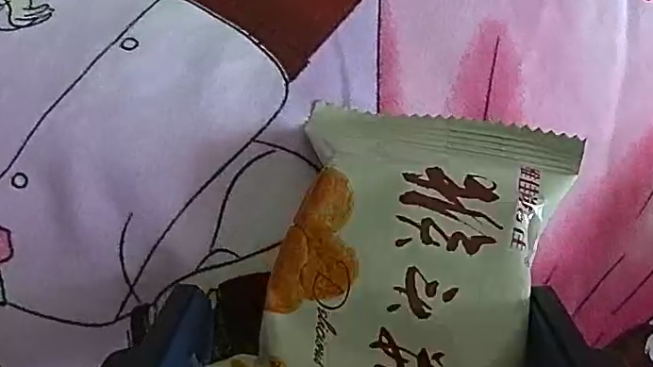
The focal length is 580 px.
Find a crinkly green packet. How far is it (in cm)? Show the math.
Pixel: (395, 314)
Endpoints: (270, 275), (525, 334)
Span in pixels = √((525 - 270)² + (334 - 275)²) = 262 px
Real span ≈ 5.0 cm
Depth = focal length · real span / span in pixels = 580 · 5.0 / 262 = 11.1 cm
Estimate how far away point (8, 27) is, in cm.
12.9
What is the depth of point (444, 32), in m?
0.167
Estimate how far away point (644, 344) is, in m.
0.141
